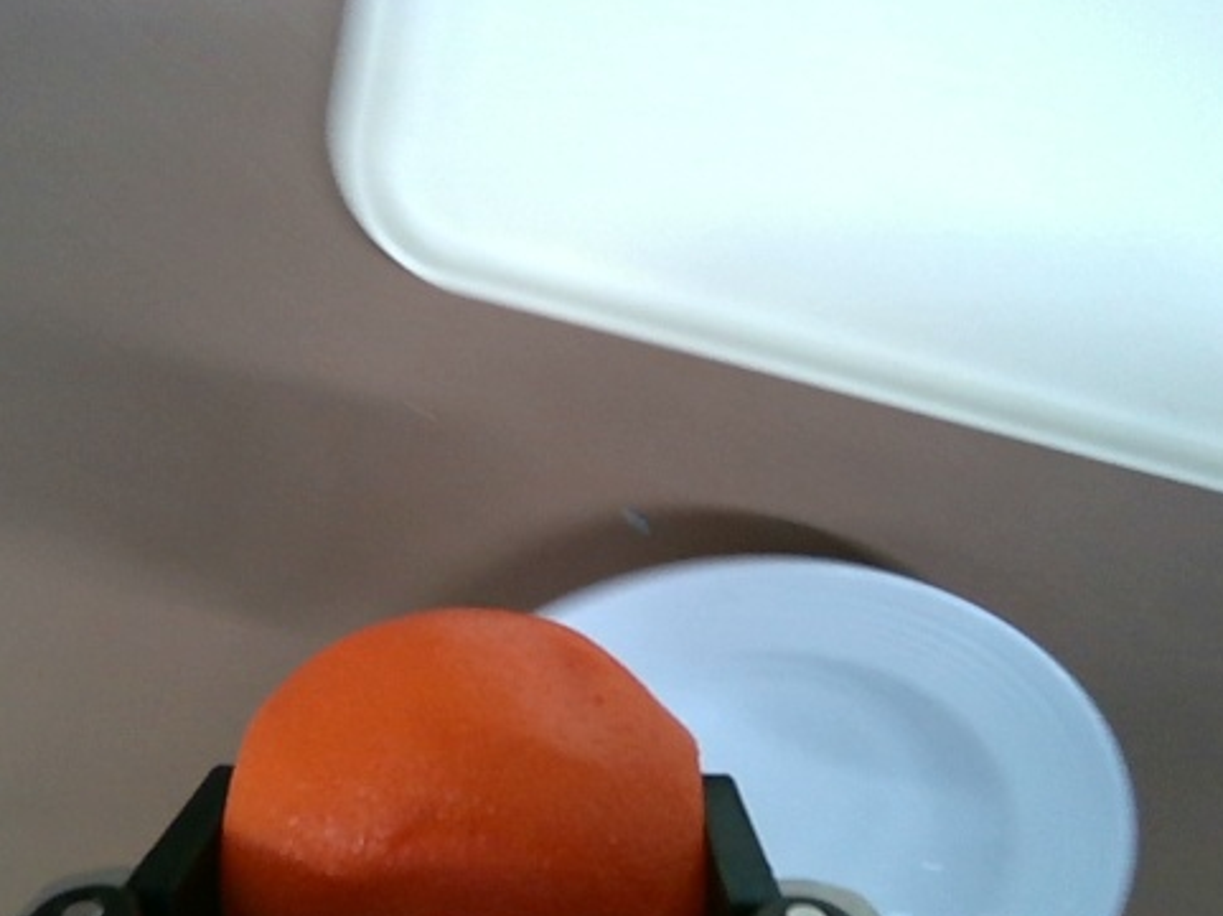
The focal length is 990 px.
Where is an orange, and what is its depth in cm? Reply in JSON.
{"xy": [464, 830], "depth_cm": 11.9}
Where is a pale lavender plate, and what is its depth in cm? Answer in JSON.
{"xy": [908, 744], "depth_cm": 29.8}
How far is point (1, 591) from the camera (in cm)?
30.2
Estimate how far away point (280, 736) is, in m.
0.13
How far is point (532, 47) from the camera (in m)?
0.23
